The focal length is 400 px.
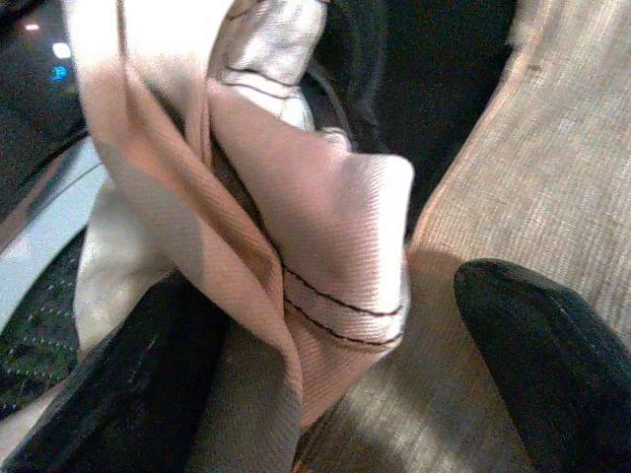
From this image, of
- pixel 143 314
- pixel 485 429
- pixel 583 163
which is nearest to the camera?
pixel 143 314

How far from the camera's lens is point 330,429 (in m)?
0.097

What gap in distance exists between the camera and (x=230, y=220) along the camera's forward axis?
74 millimetres

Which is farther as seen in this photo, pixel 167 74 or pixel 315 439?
pixel 315 439

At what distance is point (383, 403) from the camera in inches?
3.79

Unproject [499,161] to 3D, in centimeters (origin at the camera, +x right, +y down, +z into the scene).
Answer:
(5.8, -2.7, 12.7)

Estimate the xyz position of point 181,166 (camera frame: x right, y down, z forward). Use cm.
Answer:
(-2.5, -1.4, 7.1)

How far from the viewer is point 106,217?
9.6 centimetres

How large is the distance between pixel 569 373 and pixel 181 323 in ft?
0.208

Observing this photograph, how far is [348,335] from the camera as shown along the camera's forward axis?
7.1 cm

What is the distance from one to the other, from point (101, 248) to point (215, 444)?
0.059 m

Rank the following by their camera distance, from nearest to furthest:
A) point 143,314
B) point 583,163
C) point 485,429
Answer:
point 143,314
point 485,429
point 583,163

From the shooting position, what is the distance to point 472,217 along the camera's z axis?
119 mm

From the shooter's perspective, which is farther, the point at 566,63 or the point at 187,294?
the point at 566,63

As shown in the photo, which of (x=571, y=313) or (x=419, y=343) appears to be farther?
(x=419, y=343)

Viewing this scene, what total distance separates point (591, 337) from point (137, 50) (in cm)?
9.4

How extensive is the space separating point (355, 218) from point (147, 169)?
3.8cm

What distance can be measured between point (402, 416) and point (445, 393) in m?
0.011

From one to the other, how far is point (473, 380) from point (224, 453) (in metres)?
0.058

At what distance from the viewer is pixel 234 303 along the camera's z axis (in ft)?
0.228

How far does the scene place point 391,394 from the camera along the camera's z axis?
97mm

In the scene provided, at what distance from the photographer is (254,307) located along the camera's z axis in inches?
2.76

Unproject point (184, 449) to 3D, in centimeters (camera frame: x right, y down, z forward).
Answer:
(-2.4, 3.6, 7.0)
